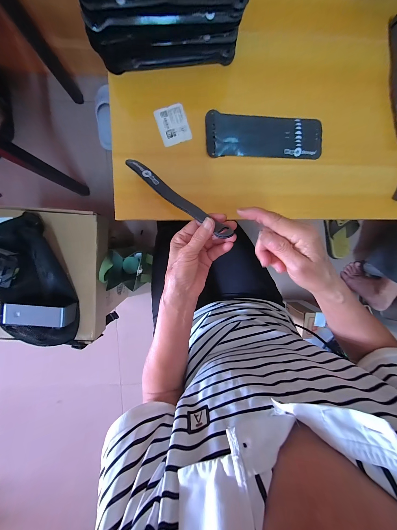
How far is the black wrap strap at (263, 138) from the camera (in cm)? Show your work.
Endpoints: (205, 133), (322, 135)
Actual span ≈ 19.9 cm
Span in the image = sqrt((322 - 205)^2 + (135 - 133)^2) = 117 px
Focal length ≈ 190 px
Distance = focal length * actual span / span in the image = 190 * 19.9 / 117 = 32.3 cm
